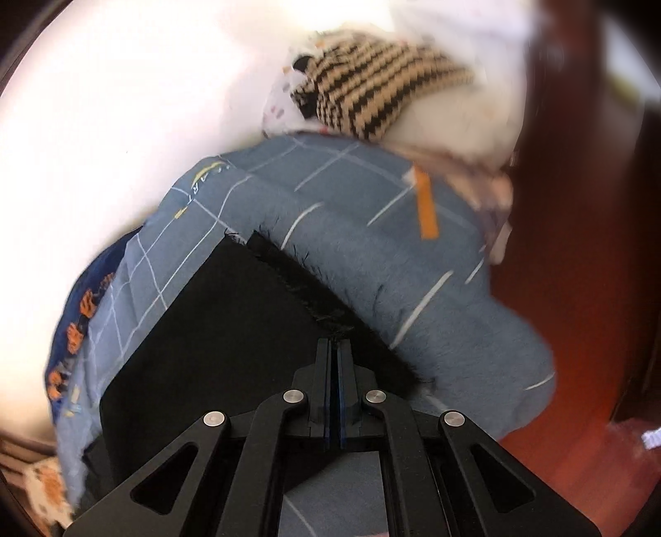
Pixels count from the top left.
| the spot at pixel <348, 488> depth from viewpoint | 4.6 in |
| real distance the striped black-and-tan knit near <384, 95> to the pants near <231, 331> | 14.7 in |
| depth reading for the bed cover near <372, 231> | 7.6 in |
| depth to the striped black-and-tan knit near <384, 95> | 11.9 in |
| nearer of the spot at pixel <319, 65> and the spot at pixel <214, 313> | The spot at pixel <214, 313> |
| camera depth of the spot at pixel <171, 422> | 6.1 in |
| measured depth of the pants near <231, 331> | 7.2 in |
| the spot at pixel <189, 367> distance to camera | 6.9 in |
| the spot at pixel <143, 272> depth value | 12.8 in |
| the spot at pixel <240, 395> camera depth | 6.2 in |
